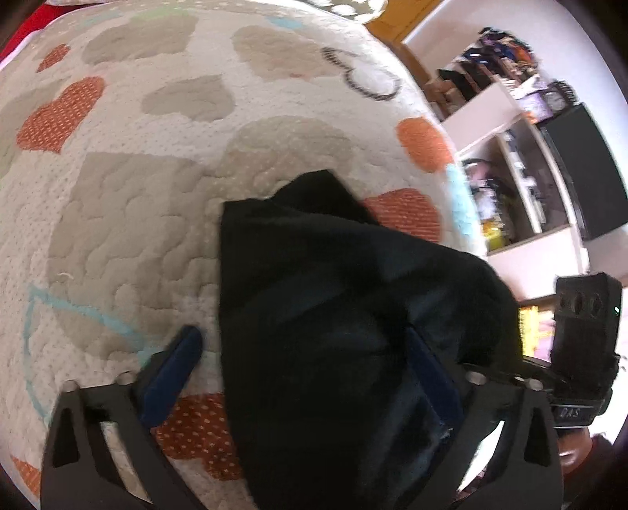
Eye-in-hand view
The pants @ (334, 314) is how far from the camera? roughly 10.9 cm
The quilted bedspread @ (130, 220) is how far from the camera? roughly 10.2 cm
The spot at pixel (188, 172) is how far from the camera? roughly 12.0 cm
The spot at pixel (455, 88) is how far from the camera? roughly 135.9 cm
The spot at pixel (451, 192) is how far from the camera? roughly 21.6 cm
